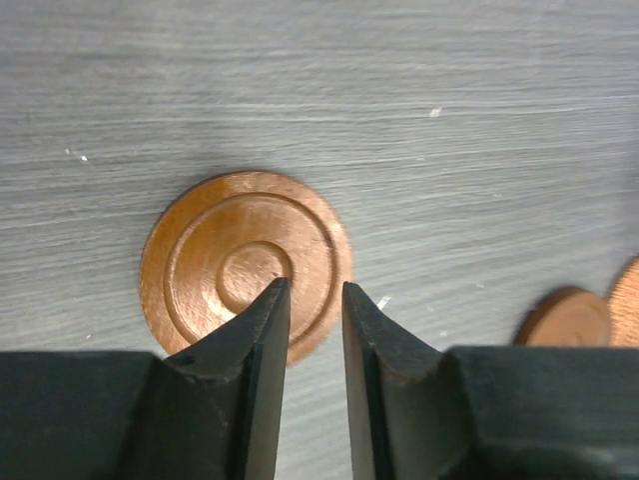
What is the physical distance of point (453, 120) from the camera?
0.235m

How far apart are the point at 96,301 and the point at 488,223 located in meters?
0.237

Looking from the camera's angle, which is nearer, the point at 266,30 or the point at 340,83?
the point at 266,30

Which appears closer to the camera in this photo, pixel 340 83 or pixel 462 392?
pixel 462 392

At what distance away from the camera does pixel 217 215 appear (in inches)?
7.33

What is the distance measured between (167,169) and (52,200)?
0.160ft

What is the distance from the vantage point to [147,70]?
0.552ft

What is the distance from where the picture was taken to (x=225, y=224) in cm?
18.9

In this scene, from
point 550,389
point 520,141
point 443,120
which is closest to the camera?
point 550,389

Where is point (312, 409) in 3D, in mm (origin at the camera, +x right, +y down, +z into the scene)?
(-5, 104, 243)

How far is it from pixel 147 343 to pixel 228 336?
5.06 inches

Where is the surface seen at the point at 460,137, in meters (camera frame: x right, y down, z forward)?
(0.086, -0.064, 0.240)

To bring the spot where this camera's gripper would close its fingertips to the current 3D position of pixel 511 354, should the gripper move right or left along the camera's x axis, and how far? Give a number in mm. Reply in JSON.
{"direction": "right", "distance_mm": 20}

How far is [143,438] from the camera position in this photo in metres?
0.034

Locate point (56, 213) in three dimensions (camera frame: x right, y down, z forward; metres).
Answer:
(-0.114, -0.012, 0.167)

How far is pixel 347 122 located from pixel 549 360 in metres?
0.190

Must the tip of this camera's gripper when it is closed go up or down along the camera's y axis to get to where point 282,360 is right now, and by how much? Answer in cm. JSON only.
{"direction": "down", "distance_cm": 1.9}

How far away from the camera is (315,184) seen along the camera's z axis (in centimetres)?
21.0

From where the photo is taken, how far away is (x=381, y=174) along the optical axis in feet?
0.736

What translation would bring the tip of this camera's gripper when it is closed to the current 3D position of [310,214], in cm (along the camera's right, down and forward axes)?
(-0.3, -3.1, 5.4)

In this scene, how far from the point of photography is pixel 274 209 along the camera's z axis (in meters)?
0.196

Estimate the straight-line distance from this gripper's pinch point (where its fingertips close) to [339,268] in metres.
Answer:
0.067

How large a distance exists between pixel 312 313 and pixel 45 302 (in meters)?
0.127

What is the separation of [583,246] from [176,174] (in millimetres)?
306

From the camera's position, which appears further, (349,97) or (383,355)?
(349,97)

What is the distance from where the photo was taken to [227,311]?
0.199 m

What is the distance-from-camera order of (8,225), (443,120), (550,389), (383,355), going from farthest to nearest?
(443,120) > (8,225) > (383,355) > (550,389)
